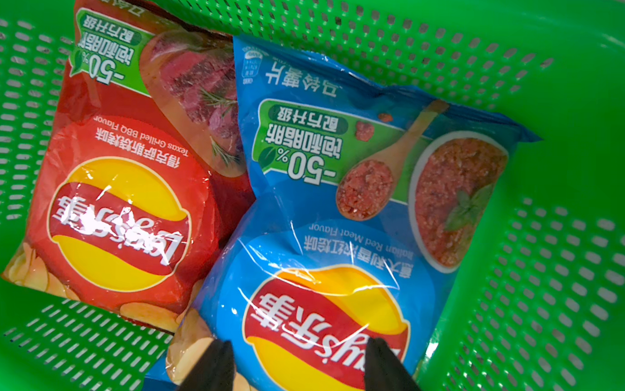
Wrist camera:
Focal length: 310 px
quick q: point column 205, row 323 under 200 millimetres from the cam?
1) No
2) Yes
2
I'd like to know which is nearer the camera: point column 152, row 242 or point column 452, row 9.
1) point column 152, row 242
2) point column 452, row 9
2
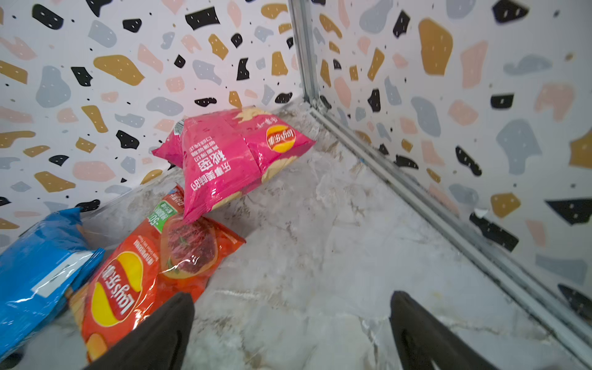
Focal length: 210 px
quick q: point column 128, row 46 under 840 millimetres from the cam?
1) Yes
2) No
1
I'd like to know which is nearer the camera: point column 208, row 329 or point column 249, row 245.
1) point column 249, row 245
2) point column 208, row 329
2
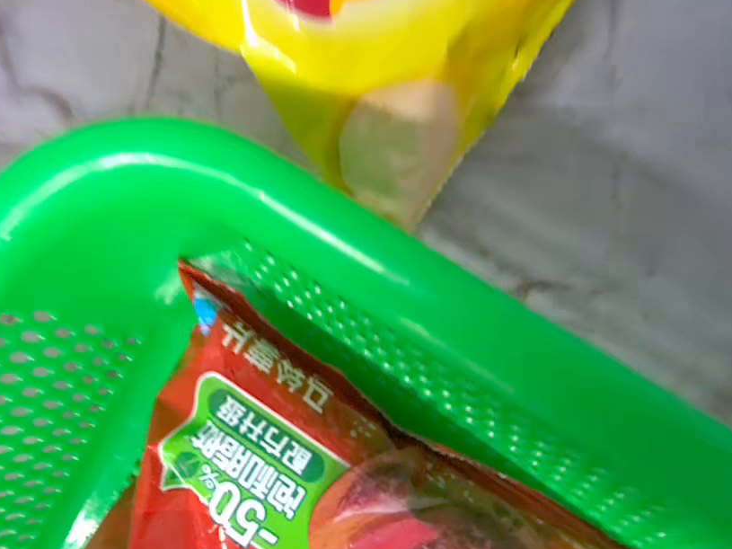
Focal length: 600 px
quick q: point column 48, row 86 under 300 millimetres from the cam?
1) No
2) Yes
2
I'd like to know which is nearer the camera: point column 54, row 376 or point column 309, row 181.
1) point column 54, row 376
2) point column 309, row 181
2
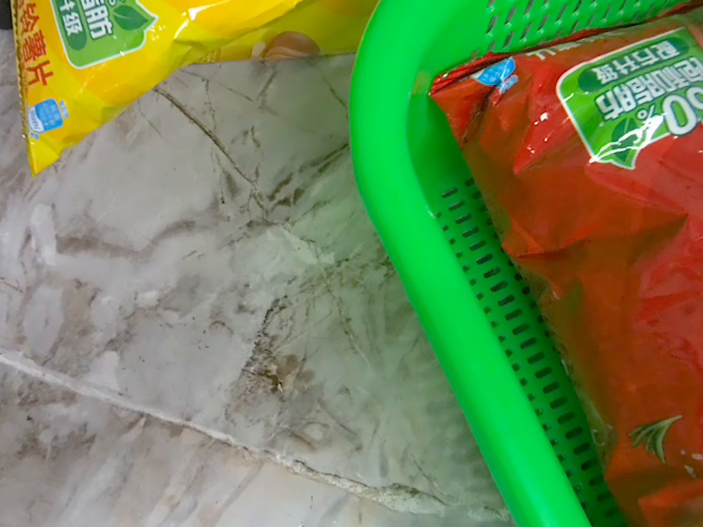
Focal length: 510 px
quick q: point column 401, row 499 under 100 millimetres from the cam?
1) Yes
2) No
2
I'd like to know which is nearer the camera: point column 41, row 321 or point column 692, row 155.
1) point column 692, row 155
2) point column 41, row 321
1
